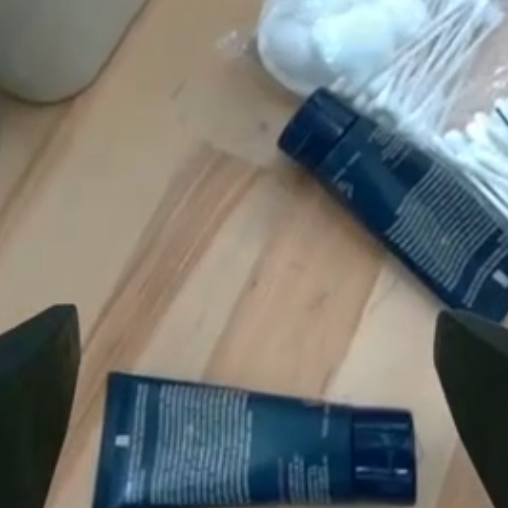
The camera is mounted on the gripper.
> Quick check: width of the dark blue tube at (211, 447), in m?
Approximately 0.033m.
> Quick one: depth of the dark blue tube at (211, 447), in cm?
Estimated at 19.6cm.
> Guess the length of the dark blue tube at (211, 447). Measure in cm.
Probably 10.0cm.
